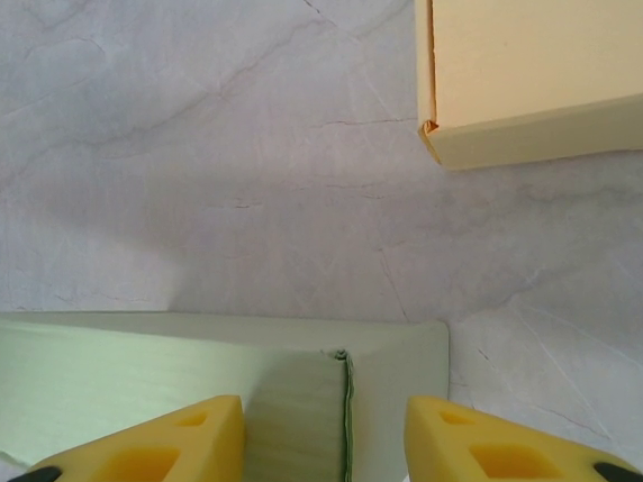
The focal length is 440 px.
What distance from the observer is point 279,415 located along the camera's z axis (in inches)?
3.52

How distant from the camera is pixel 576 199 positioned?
165mm

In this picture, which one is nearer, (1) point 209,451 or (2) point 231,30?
(1) point 209,451

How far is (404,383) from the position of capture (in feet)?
0.386

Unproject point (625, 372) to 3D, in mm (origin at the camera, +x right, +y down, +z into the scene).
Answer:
(104, 45, 149)

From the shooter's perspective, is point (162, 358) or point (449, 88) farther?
point (449, 88)

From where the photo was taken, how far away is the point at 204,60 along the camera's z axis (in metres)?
0.266

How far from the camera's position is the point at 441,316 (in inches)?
7.06

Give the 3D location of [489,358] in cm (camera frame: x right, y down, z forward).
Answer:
(6.5, 4.5, 16.9)

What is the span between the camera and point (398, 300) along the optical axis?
0.618 ft

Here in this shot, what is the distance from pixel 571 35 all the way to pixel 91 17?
0.328m

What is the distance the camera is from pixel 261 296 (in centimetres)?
21.9

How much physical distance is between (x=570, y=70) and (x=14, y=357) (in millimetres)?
187

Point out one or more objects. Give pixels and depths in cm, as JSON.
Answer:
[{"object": "tan box", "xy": [546, 61], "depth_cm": 13.7}]

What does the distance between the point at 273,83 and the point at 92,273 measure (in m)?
0.164

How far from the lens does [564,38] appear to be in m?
0.136

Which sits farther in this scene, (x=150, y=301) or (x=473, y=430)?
(x=150, y=301)

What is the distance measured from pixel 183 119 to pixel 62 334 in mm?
175
